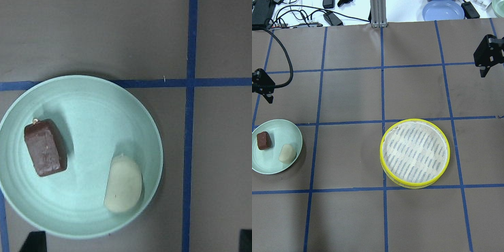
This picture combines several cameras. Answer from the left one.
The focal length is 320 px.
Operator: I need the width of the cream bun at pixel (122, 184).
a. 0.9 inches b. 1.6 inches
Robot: b. 1.6 inches
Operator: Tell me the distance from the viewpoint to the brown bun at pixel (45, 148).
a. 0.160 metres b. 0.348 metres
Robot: b. 0.348 metres
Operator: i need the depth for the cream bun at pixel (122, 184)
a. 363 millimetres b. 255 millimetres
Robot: a. 363 millimetres
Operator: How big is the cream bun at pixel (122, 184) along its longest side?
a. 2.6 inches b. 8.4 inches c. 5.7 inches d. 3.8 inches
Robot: a. 2.6 inches
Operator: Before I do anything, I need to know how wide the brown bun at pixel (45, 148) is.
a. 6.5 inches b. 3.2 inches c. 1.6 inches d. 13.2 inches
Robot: c. 1.6 inches
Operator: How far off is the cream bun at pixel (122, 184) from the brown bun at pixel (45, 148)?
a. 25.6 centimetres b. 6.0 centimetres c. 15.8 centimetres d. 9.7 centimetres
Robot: d. 9.7 centimetres
